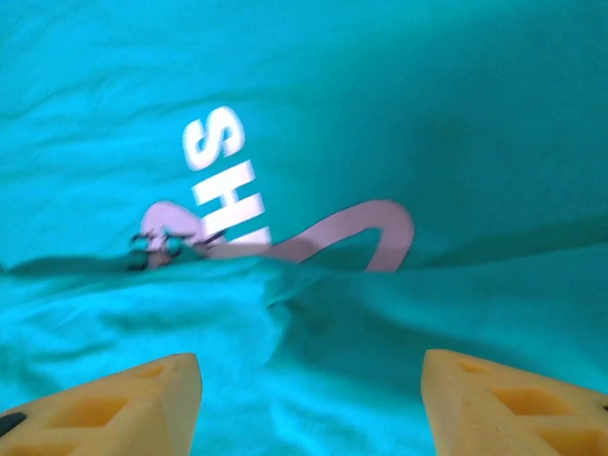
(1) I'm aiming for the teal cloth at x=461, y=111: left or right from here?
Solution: Right.
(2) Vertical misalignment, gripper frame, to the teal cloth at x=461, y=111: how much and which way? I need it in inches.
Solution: Up: 2.0 in.
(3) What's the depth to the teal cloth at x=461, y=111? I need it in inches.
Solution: 5.7 in.
